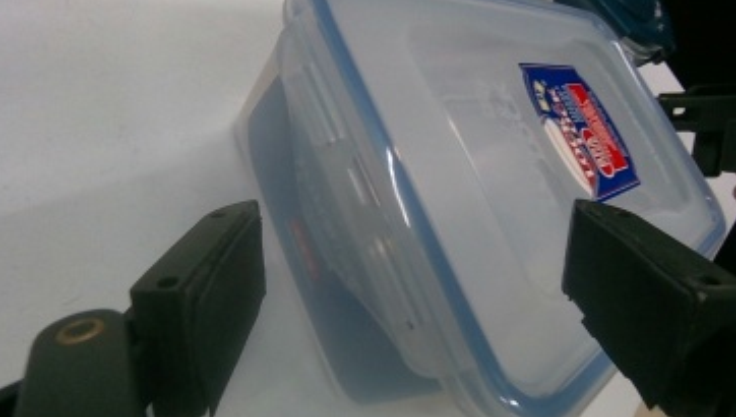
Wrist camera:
From the viewpoint of this photo, the point at column 78, row 49 is 136 mm away.
From the viewpoint of this photo, the point at column 411, row 291 is 97 mm away.
From the viewpoint of this photo, the point at column 346, row 399 is 145 mm away.
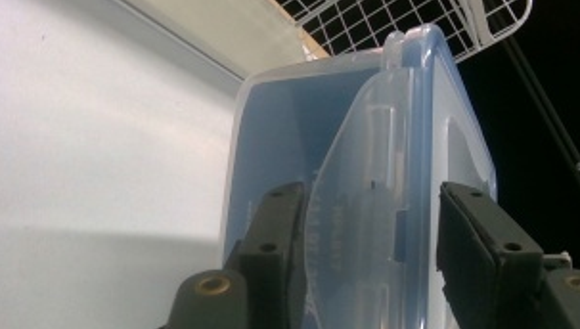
From the viewpoint of this photo, the point at column 423, row 109 is 101 mm away.
From the viewpoint of this photo, the point at column 198, row 44 is 308 mm away.
From the viewpoint of this photo, the point at column 245, row 125 is 161 mm away.
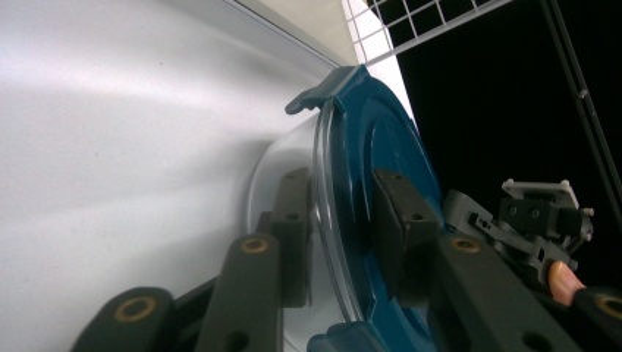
From the viewpoint of this photo, the point at column 432, row 99 is 1179 mm away.
From the viewpoint of this photo, the point at column 483, row 235 is 225 mm away.
From the viewpoint of this photo, the point at column 390, row 109 is 183 mm away.
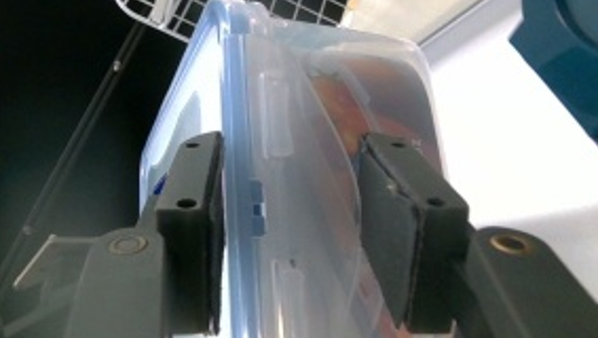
From the viewpoint of this photo, the point at column 77, row 70 is 1347 mm away.
From the viewpoint of this photo, the point at column 315, row 170 is 107 mm away.
From the viewpoint of this photo, the point at column 258, row 165 is 97 mm away.
